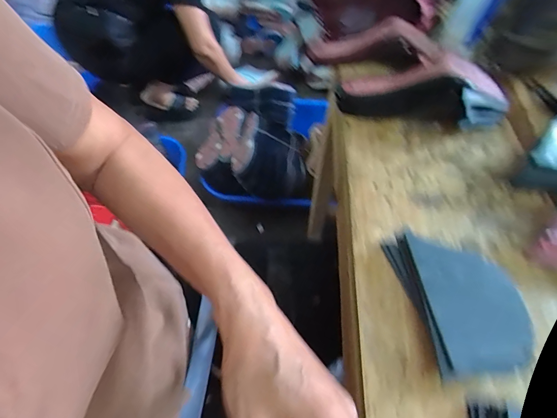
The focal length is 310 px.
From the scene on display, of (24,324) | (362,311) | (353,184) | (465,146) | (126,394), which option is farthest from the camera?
(465,146)

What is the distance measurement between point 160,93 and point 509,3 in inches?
49.03

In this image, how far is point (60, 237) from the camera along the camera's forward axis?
0.554 feet

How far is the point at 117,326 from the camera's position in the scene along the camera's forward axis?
0.22 m

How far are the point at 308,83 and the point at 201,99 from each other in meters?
0.52

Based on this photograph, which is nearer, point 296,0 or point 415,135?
point 415,135

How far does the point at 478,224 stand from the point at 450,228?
3.3cm

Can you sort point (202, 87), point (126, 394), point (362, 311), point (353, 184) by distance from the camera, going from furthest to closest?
point (202, 87), point (353, 184), point (362, 311), point (126, 394)

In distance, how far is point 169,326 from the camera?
310 mm

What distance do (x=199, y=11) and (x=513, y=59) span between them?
3.085 feet

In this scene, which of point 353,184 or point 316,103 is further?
point 316,103

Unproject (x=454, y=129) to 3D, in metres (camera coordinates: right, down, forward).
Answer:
(0.240, -0.108, 0.427)

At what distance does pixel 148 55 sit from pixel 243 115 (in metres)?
0.52

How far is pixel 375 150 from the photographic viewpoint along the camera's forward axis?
0.41m

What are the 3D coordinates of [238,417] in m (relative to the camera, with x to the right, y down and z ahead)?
(-0.021, 0.111, 0.167)

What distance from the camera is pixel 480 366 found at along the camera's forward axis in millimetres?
258

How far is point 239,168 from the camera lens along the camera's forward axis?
3.134 ft

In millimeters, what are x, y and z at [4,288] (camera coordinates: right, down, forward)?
(-122, 35, 140)

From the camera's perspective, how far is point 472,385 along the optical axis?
10.13 inches

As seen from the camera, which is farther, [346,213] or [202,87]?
[202,87]

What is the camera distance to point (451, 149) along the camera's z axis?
41.8 cm

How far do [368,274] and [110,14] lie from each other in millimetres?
1195

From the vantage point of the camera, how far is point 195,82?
4.875ft
